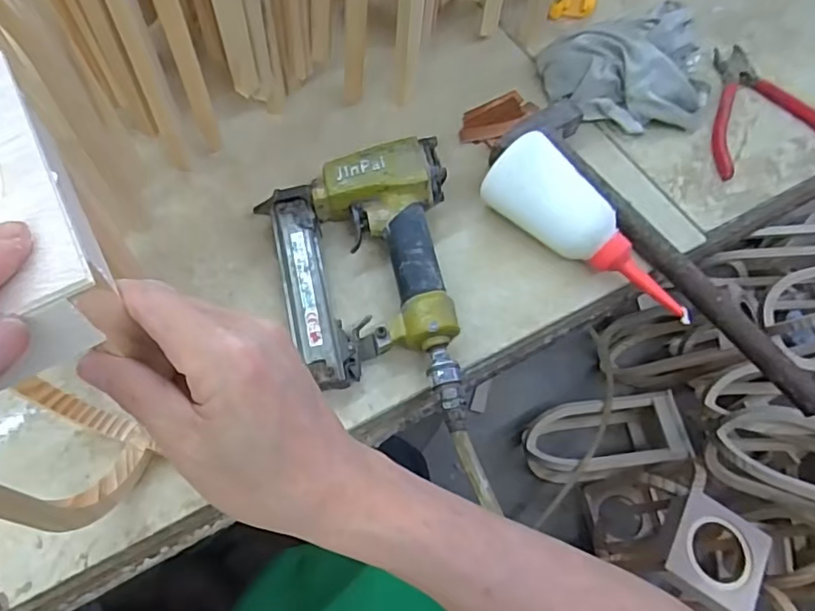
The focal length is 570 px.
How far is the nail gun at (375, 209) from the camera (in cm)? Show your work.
Opposite edges: (363, 149), (452, 432)
Physical span ≈ 22.7 cm
Apparent span = √((452 - 363)² + (432 - 149)²) = 297 px
Depth = focal length × physical span / apparent span = 570 × 22.7 / 297 = 43.6 cm
